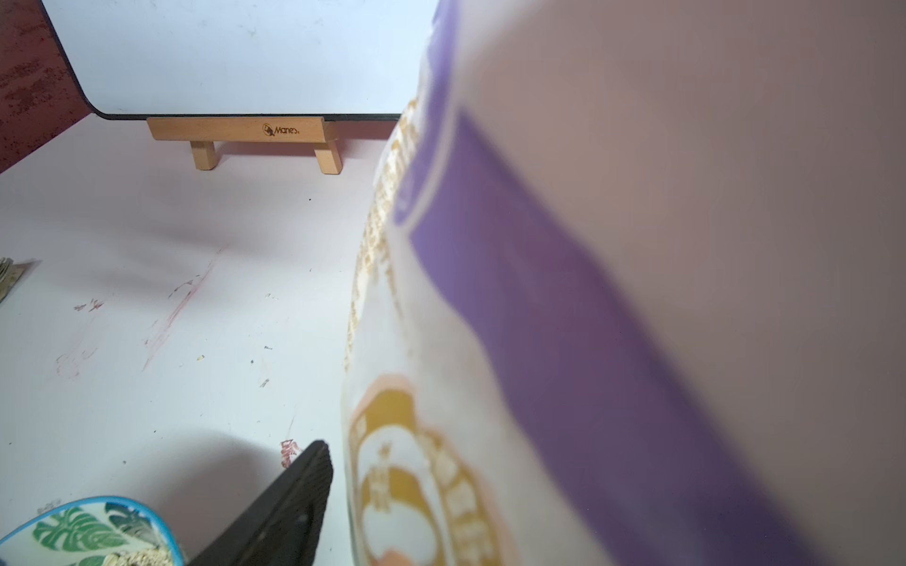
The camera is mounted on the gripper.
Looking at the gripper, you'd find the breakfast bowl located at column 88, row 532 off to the left in this shot.
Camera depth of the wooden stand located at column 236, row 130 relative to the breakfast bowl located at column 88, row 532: farther.
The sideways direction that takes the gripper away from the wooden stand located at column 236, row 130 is right.
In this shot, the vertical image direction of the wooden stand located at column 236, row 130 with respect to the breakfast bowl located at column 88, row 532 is up.
